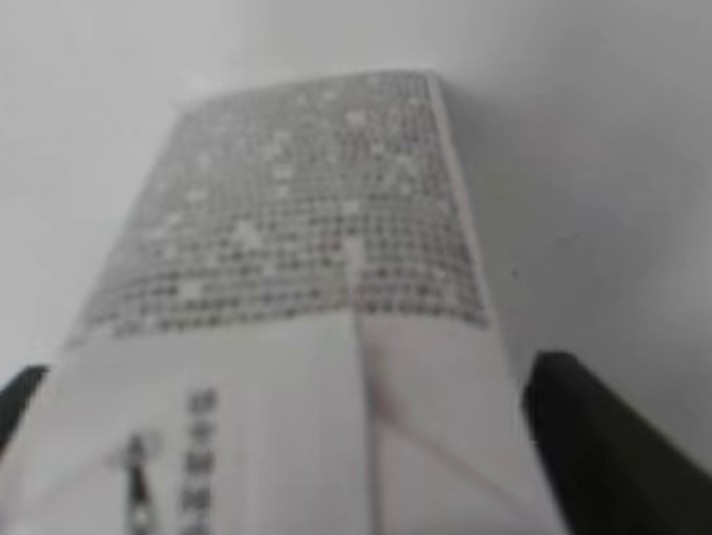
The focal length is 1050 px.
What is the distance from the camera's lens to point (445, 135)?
0.439 ft

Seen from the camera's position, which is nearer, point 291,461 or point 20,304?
point 291,461

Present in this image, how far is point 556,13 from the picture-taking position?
5.94 inches

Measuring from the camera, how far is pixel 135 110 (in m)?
0.16

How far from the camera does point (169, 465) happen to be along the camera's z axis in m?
0.07

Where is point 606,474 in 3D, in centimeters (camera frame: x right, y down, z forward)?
(2.2, 1.8, 9.4)

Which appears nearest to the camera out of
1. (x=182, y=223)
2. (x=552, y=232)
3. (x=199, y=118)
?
(x=182, y=223)

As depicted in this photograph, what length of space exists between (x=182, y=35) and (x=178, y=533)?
0.10 meters

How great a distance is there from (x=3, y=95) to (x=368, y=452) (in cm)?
10.9

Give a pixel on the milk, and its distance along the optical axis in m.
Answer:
(285, 249), 0.098 m

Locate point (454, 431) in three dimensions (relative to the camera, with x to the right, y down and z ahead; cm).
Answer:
(0.7, 1.1, 7.2)

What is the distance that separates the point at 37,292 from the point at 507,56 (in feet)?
0.27

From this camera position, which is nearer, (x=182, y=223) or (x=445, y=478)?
(x=445, y=478)

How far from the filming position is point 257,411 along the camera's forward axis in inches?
2.88

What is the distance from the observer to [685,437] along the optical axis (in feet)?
0.59

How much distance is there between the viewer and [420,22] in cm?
15.1

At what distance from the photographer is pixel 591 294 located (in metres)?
0.17
